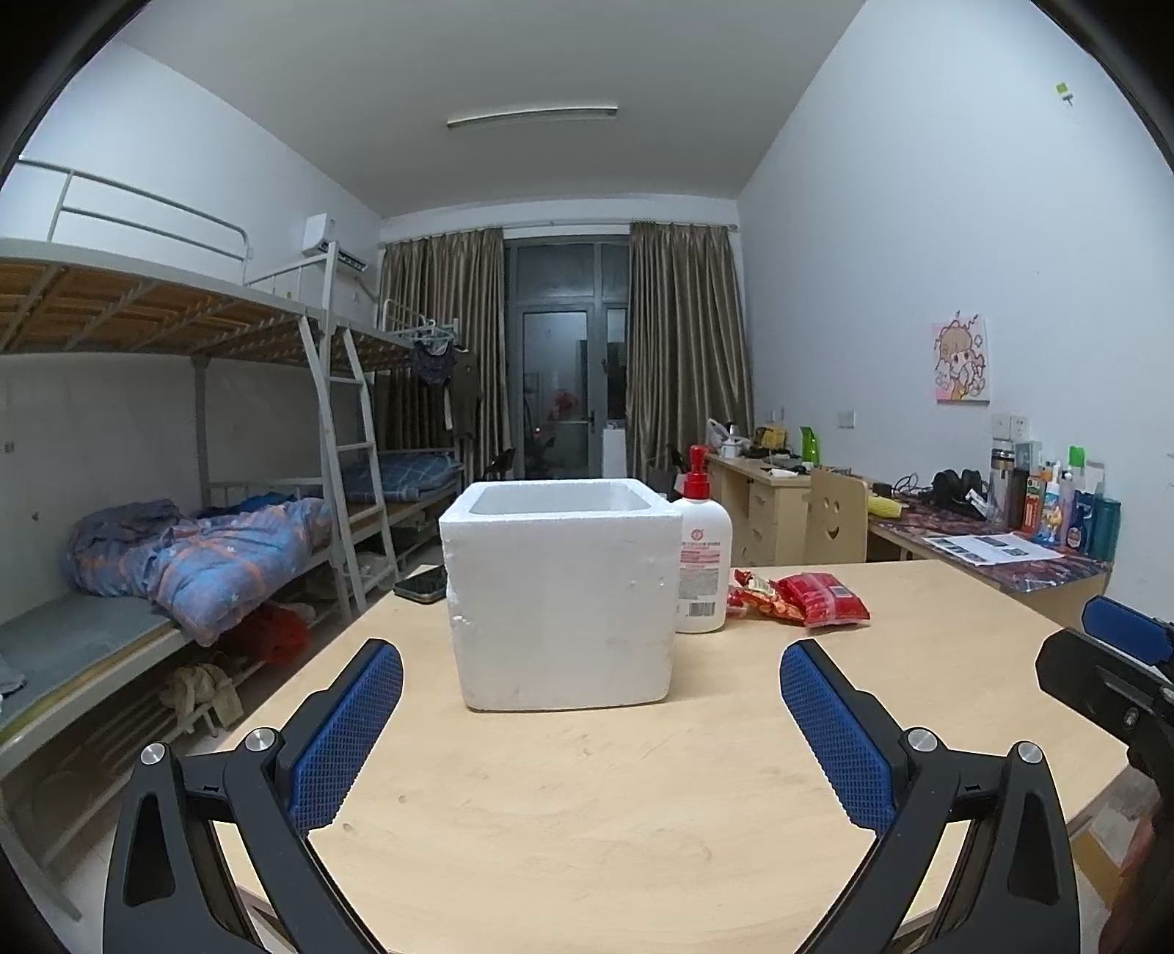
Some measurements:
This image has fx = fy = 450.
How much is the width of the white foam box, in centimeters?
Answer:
16.5
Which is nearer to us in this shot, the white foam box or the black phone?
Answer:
white foam box
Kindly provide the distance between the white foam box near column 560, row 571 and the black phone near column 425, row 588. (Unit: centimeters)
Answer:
32.5
